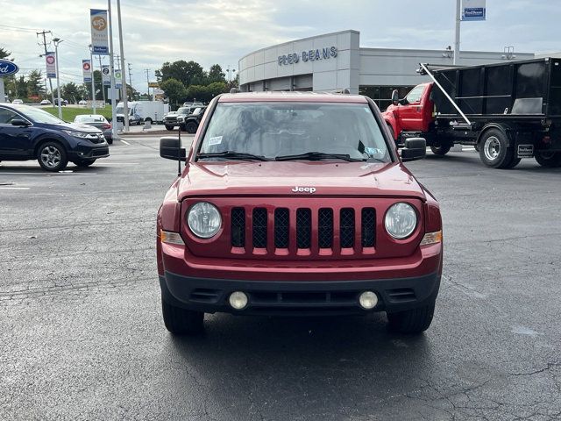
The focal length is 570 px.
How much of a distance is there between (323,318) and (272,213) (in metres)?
1.39

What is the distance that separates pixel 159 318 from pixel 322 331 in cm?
126

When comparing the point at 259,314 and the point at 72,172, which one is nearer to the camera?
the point at 259,314

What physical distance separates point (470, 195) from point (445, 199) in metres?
0.82

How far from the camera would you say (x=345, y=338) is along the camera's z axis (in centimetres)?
406

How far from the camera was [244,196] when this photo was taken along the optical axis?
3398mm

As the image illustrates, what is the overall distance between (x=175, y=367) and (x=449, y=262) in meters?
3.52

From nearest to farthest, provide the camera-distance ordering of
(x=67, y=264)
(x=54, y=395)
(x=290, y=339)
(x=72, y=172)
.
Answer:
(x=54, y=395)
(x=290, y=339)
(x=67, y=264)
(x=72, y=172)

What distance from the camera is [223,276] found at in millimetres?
3311

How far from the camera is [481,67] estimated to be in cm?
1565

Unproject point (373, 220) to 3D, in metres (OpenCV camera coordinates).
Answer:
(0.57, 0.06, 3.43)

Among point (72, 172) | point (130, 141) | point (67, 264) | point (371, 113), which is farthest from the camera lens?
point (130, 141)

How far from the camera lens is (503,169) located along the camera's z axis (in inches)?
594

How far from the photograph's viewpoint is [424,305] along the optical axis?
11.7 feet

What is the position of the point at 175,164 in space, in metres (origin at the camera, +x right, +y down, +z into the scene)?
(-3.05, -1.34, 16.50)

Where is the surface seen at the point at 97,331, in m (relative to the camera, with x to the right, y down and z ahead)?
(-1.34, 0.89, 4.16)

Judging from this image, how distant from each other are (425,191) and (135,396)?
2.25 m

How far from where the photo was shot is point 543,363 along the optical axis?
143 inches

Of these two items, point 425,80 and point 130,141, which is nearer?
point 130,141

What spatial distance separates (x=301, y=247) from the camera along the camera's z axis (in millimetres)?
3381

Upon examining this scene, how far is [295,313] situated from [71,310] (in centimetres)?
219

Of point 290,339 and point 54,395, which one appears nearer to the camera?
point 54,395

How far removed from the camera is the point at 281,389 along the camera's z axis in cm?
329
